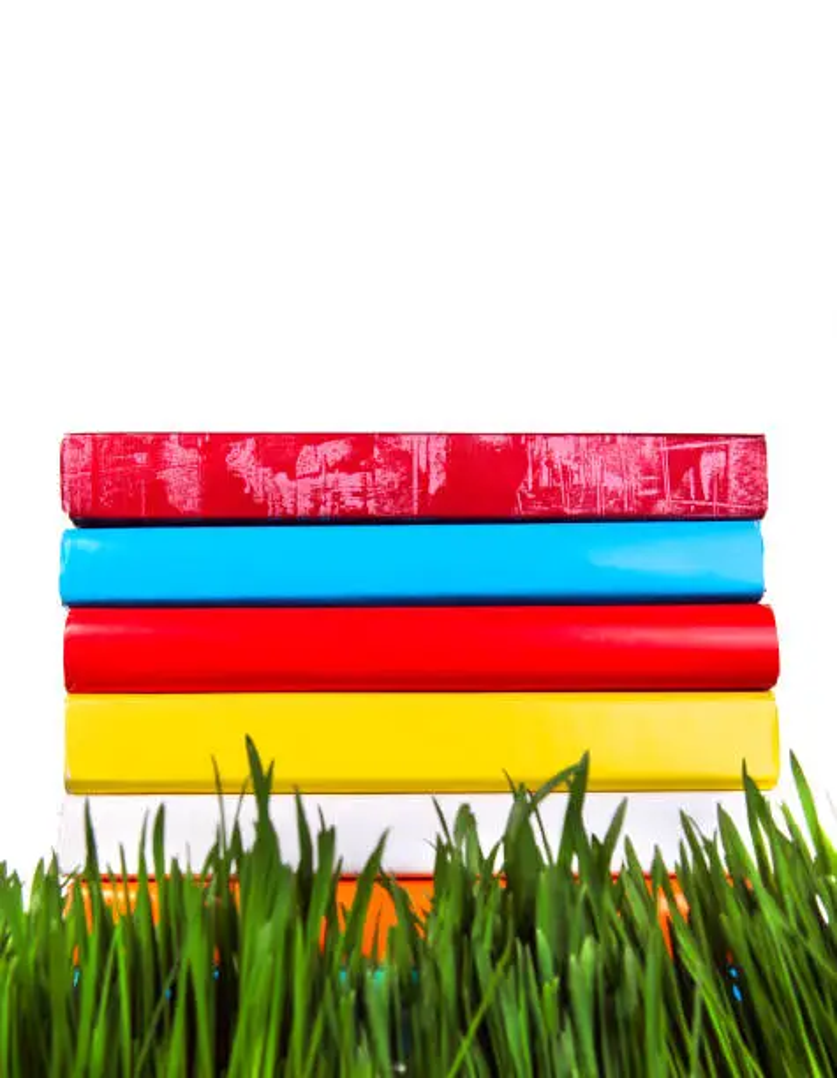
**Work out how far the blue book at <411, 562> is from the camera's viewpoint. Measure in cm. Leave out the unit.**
51.8

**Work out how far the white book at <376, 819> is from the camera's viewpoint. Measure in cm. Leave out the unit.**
51.7

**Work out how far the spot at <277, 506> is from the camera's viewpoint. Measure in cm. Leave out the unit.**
51.9

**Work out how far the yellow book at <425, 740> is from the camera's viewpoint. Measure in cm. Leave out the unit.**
52.0

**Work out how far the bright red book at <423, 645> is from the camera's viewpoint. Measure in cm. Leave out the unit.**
51.7

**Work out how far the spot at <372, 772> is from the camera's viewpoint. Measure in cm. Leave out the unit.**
51.9

